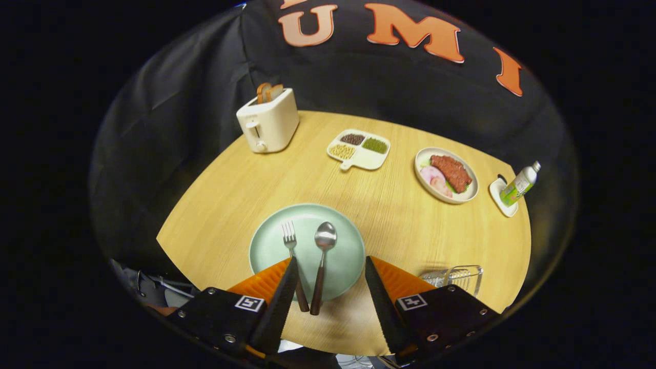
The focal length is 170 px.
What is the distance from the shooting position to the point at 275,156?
457 millimetres

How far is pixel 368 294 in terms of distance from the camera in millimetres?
226

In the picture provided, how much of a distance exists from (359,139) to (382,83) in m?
0.288

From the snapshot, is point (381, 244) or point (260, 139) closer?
point (381, 244)

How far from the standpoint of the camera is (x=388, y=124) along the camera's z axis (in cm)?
56.3

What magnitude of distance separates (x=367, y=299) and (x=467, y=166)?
0.470 metres

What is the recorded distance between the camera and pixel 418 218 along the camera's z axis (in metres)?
0.308

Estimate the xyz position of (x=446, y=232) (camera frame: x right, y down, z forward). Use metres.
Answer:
(0.237, 0.098, 0.280)

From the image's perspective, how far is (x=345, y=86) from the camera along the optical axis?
0.542 meters

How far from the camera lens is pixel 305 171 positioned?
1.347ft

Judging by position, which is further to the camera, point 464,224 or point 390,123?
point 390,123

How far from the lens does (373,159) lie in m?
0.419

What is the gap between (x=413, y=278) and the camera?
0.318 feet

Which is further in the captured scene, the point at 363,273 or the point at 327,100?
the point at 327,100

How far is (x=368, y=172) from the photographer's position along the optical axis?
15.68 inches

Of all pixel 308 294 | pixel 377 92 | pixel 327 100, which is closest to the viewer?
pixel 308 294

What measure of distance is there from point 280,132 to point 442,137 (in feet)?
1.949

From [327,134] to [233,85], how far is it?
60.7cm

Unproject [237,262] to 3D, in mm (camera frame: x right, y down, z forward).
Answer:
(-186, 161, 265)

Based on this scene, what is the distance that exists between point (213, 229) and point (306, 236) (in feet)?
0.766

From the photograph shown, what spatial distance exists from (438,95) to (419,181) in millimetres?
397

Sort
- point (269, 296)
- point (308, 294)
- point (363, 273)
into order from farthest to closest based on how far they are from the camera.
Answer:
point (363, 273)
point (308, 294)
point (269, 296)

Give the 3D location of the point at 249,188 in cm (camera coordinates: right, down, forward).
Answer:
(-20.7, -0.8, 38.5)
